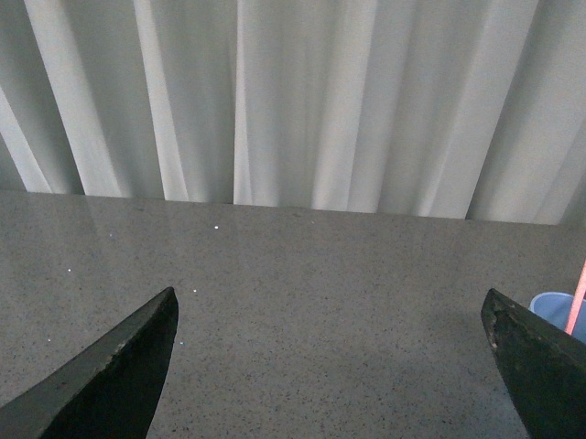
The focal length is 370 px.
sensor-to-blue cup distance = 359 millimeters
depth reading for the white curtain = 544 millimeters
